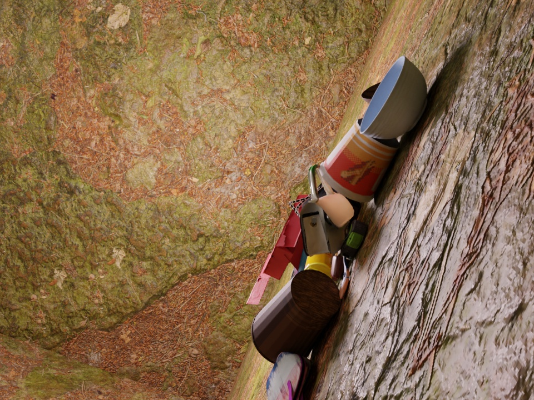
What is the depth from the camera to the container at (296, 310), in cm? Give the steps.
Opposite edges: (329, 276), (262, 356)
Actual span across the view ≈ 19.8 cm
Span in the image = √((329 − 262)² + (356 − 276)²) = 104 px
Focal length ≈ 510 px
Distance = focal length × actual span / span in the image = 510 × 19.8 / 104 = 97.1 cm
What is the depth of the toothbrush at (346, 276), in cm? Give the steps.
Opposite edges: (347, 258), (341, 299)
Actual span across the view ≈ 7.7 cm
Span in the image = √((347 − 341)² + (299 − 258)²) = 41 px
Distance = focal length × actual span / span in the image = 510 × 7.7 / 41 = 95.8 cm
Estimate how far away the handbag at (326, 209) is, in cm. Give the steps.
Opposite edges: (316, 165), (308, 255)
Actual span across the view ≈ 18.0 cm
Span in the image = √((316 − 308)² + (255 − 165)²) = 90 px
Distance = focal length × actual span / span in the image = 510 × 18.0 / 90 = 102.0 cm
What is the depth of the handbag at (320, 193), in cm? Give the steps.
Opposite edges: (291, 201), (357, 215)
Actual span across the view ≈ 15.6 cm
Span in the image = √((357 − 291)² + (215 − 201)²) = 67 px
Distance = focal length × actual span / span in the image = 510 × 15.6 / 67 = 118.7 cm
